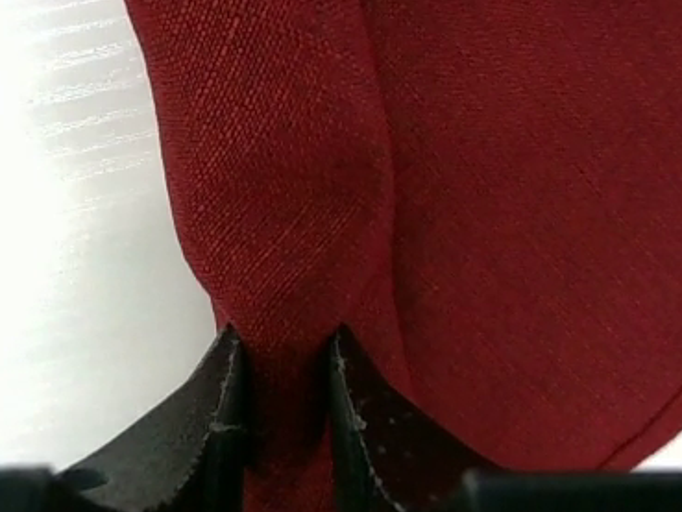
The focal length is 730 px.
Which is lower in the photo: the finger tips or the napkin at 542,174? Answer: The finger tips.
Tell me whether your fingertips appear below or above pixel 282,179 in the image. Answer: Below.
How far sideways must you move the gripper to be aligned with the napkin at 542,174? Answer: Right 6.0cm.
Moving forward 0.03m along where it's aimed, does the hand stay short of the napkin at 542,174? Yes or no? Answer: Yes.
